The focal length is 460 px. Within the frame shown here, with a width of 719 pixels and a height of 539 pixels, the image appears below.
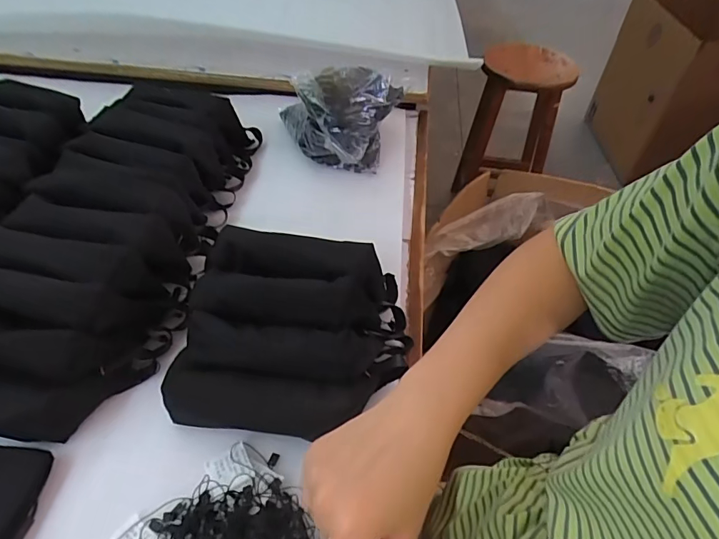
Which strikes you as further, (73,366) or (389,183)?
(389,183)

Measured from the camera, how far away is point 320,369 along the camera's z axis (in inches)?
16.20

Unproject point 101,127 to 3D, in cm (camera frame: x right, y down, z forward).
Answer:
(-32.3, -17.8, 58.2)

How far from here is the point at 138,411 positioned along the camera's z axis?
430 mm

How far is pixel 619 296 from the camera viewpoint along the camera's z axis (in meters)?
0.328

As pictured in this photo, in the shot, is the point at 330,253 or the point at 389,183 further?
the point at 389,183

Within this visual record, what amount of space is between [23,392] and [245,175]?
380mm

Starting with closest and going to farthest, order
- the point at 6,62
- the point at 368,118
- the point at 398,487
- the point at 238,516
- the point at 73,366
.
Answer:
the point at 398,487 → the point at 238,516 → the point at 73,366 → the point at 368,118 → the point at 6,62

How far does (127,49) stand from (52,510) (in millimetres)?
783

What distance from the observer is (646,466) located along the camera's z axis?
0.235 metres

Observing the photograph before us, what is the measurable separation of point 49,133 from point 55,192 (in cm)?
15.9

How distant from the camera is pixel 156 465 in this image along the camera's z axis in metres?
0.399

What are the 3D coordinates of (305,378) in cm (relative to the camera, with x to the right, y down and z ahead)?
(-4.8, 9.6, 40.8)

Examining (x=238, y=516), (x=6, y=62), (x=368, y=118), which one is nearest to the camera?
(x=238, y=516)

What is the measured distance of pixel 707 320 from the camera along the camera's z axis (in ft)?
0.772

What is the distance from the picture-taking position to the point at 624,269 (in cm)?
30.9

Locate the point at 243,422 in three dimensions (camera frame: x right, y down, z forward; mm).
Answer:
(-97, 129, 391)

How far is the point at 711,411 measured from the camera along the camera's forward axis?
209 millimetres

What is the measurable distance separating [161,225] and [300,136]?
0.824 feet

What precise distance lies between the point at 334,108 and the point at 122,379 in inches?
16.45

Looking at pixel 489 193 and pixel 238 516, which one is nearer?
pixel 238 516

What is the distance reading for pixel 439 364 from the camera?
12.51 inches

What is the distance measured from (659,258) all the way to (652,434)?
0.107 meters
